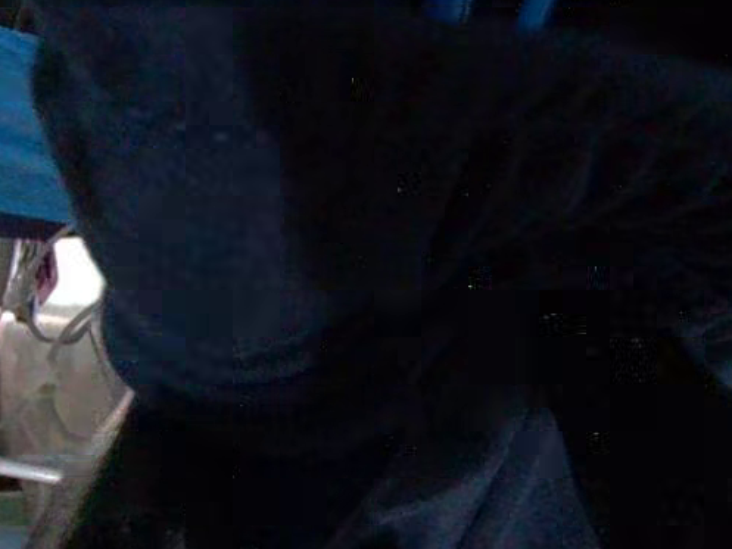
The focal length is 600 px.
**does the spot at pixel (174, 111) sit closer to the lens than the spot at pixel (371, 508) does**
yes

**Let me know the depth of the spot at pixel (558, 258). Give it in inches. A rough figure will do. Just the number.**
3

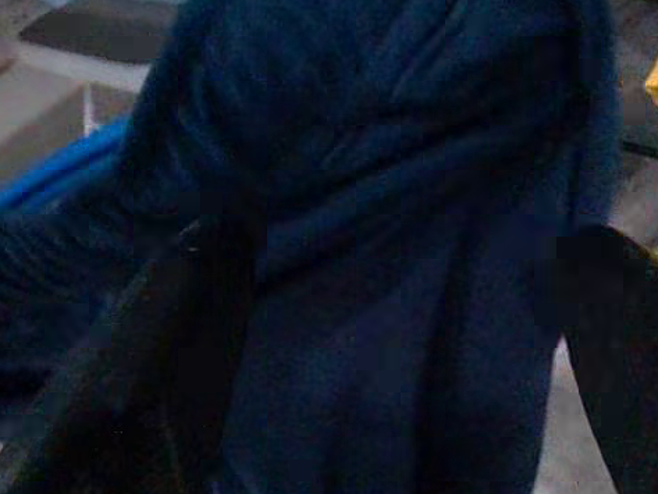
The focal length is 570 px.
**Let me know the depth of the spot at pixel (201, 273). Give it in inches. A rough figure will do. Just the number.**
3

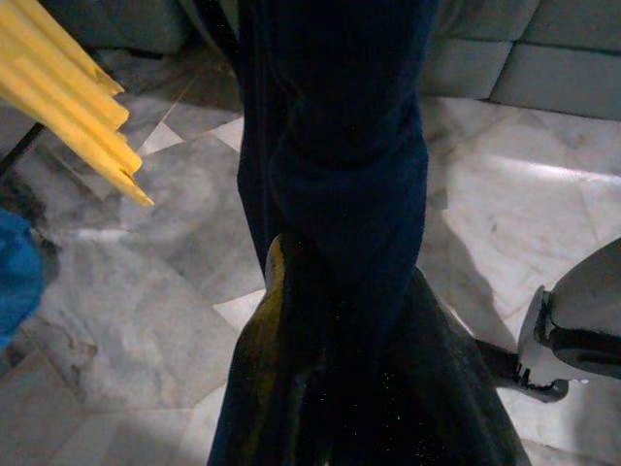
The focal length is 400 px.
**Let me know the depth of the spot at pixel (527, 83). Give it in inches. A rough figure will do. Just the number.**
33

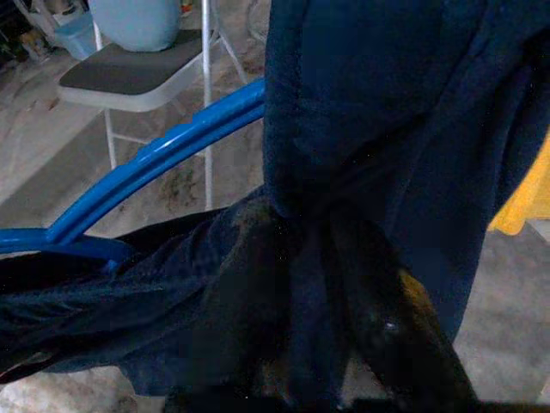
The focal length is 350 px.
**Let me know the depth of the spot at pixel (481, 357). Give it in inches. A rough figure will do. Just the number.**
28

